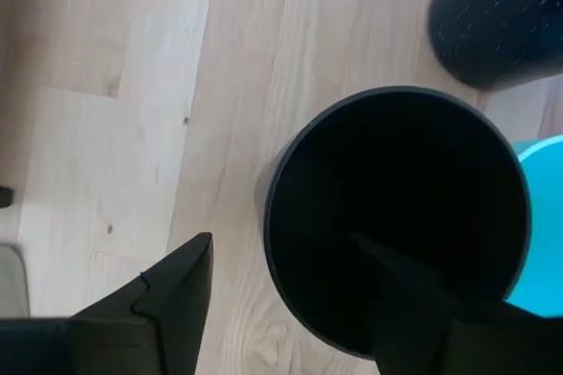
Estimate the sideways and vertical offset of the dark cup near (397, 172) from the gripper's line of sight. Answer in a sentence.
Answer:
Aiming the tool tip at the dark cup near (397, 172) without moving forward requires 0.054 meters to the right and 0.013 meters up.
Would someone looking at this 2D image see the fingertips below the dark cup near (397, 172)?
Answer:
Yes.
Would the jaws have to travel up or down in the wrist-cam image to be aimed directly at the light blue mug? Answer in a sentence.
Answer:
From the wrist cam's viewpoint, getting the tool on the light blue mug means going down.
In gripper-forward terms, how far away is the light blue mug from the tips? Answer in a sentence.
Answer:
The approach-axis offset between the TCP and the light blue mug is 0.033 meters.
